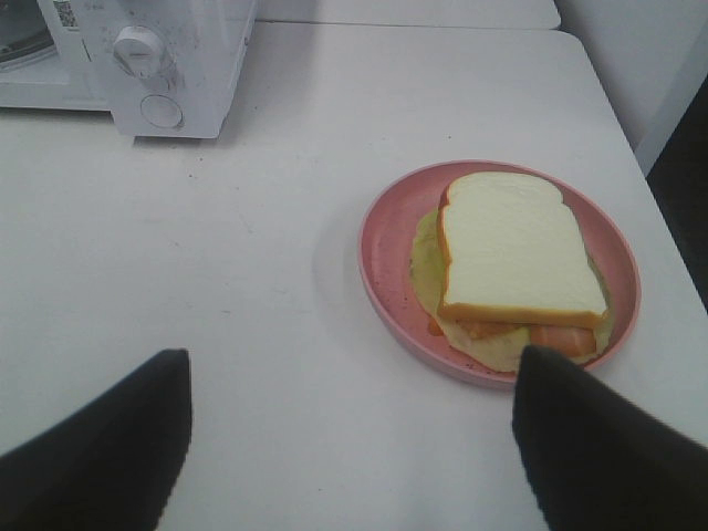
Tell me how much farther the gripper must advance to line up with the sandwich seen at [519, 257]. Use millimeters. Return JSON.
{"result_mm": 255}

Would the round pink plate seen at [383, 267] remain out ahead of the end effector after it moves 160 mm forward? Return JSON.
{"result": true}

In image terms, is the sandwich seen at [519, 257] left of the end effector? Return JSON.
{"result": false}

